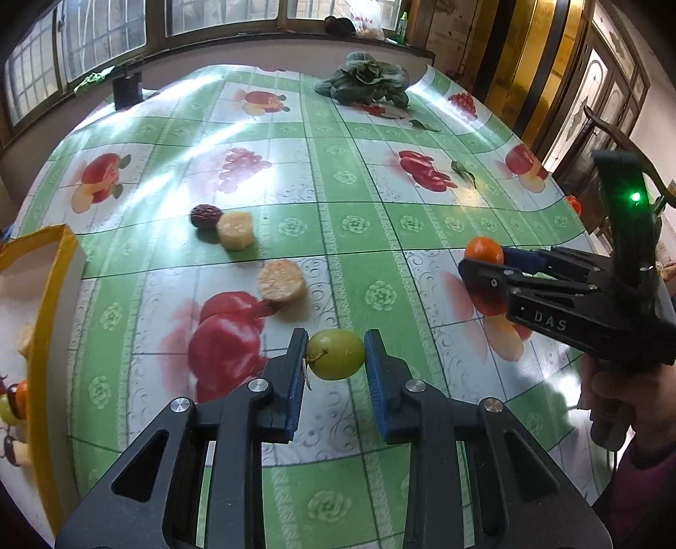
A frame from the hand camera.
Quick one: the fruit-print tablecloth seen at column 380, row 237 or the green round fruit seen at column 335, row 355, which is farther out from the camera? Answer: The fruit-print tablecloth.
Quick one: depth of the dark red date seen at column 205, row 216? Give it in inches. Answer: Approximately 7.1 in.
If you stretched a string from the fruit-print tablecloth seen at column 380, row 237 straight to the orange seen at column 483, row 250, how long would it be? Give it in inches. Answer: Approximately 3.4 in.
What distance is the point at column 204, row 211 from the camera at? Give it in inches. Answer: Approximately 7.2 in.
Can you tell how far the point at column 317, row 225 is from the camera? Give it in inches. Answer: Approximately 8.1 in.
